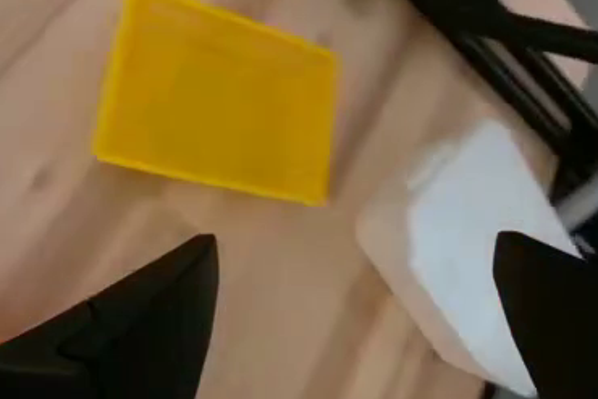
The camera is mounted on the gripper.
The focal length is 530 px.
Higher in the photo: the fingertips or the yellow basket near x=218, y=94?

the yellow basket near x=218, y=94

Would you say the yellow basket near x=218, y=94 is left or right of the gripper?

left

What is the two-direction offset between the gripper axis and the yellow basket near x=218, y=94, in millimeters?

left by 79, down by 28

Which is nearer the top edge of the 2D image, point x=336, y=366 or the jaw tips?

the jaw tips

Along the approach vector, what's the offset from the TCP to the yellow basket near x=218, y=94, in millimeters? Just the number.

295

